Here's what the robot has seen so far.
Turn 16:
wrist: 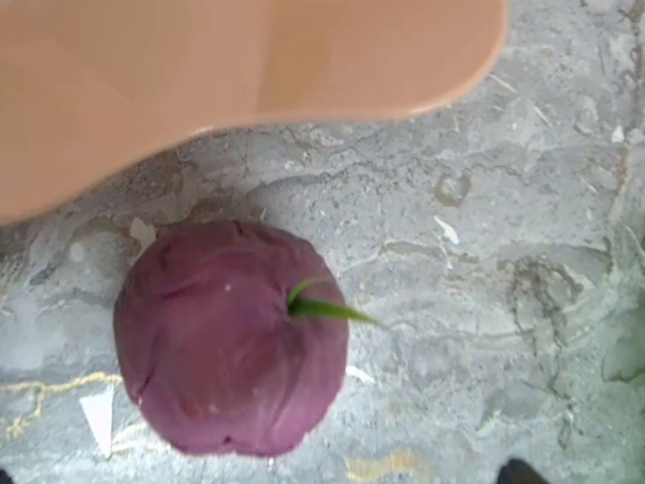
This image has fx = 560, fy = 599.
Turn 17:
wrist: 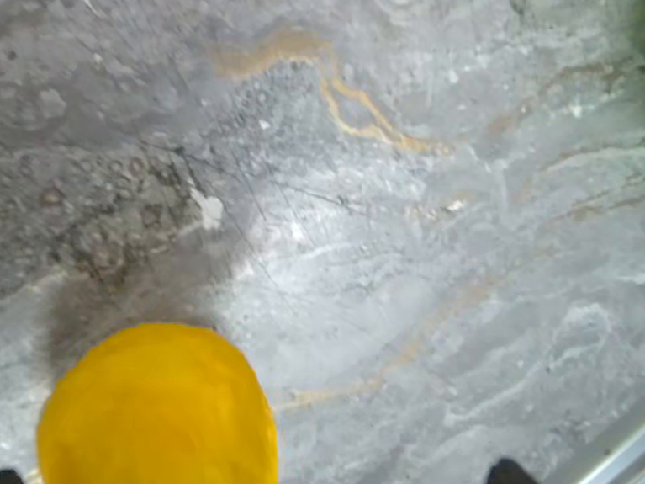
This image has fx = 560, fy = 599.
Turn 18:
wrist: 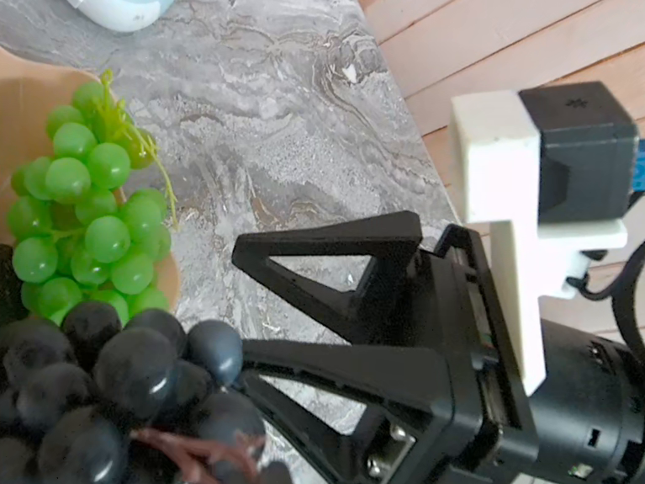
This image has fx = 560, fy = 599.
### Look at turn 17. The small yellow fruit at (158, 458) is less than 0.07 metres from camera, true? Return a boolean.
false

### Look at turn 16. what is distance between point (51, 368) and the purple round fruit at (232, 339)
0.068 metres

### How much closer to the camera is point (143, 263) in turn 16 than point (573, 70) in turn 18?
0.467 metres

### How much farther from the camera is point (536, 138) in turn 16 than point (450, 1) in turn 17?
0.056 metres

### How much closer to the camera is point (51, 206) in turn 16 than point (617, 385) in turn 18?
0.137 metres

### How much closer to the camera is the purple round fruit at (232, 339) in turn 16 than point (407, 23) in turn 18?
0.536 metres

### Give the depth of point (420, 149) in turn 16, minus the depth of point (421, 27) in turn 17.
0.039 metres

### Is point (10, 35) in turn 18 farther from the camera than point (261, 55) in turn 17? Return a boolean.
true

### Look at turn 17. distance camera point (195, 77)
0.133 metres

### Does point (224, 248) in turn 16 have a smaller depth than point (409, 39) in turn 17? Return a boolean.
true

